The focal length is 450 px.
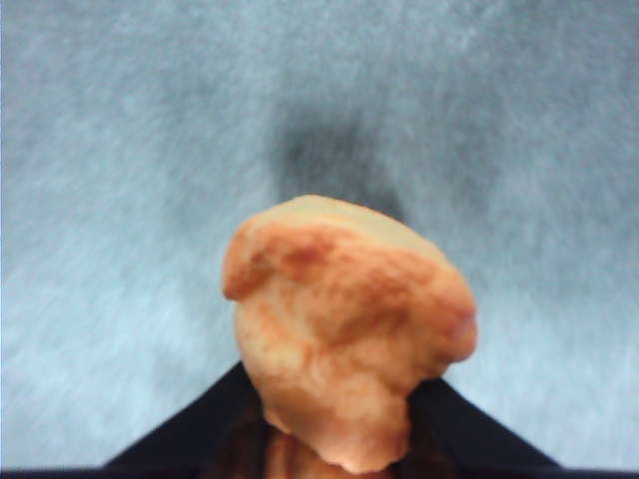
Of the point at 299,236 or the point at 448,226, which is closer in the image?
the point at 299,236

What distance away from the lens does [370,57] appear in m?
0.11

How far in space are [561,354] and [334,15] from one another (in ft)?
0.36

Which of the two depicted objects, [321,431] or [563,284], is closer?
[321,431]

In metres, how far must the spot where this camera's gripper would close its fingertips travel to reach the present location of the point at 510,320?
0.05

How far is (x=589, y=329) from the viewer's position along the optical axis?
127mm

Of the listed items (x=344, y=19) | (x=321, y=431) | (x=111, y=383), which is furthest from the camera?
(x=111, y=383)

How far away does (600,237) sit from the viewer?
11.9cm

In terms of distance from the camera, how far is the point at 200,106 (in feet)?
0.39

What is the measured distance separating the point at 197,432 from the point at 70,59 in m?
0.10

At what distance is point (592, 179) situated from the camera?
114mm

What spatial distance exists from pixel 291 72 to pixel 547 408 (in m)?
0.12

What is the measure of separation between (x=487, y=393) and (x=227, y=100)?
0.372 ft

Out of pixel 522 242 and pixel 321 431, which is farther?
pixel 522 242

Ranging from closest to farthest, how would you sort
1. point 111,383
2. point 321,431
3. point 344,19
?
point 321,431 → point 344,19 → point 111,383

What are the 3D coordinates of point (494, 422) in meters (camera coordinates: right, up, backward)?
(0.028, -0.032, -0.077)

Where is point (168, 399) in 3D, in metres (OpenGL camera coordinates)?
(-0.053, -0.054, -0.151)

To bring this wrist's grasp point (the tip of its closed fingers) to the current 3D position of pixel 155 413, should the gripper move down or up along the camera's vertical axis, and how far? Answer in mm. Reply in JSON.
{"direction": "down", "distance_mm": 30}

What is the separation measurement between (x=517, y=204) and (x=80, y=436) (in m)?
0.16

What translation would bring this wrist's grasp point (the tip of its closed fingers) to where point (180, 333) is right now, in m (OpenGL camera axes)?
(-0.047, -0.001, -0.019)

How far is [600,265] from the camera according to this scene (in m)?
0.12

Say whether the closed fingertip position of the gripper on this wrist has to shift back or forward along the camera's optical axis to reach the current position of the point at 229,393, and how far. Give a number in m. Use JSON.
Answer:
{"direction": "back", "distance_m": 0.036}

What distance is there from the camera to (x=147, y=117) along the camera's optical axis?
121 millimetres

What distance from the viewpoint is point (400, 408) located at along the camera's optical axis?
3.23 inches

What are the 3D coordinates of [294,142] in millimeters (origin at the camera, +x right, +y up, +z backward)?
(-9, 25, -119)

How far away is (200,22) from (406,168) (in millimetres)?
63

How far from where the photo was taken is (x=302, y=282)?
8.1 centimetres
